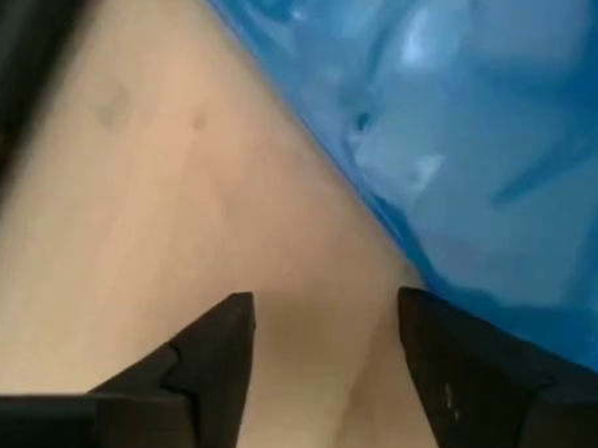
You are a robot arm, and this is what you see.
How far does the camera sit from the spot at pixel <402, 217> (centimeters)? 10.6 centimeters
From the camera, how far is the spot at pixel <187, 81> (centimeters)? 12.2 centimeters
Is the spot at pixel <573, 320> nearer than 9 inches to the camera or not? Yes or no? Yes
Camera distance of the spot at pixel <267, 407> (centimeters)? 11.0 centimeters
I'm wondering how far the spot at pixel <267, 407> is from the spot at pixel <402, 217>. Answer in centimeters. 6.1 centimeters
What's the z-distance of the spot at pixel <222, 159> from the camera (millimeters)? 118 millimeters
